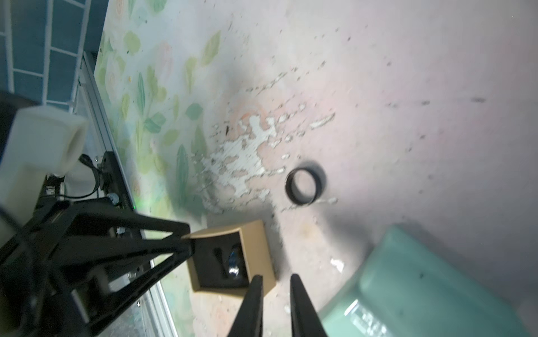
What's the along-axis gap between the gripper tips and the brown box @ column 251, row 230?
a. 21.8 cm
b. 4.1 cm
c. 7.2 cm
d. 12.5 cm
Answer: b. 4.1 cm
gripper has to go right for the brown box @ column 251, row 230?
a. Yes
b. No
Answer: b. No
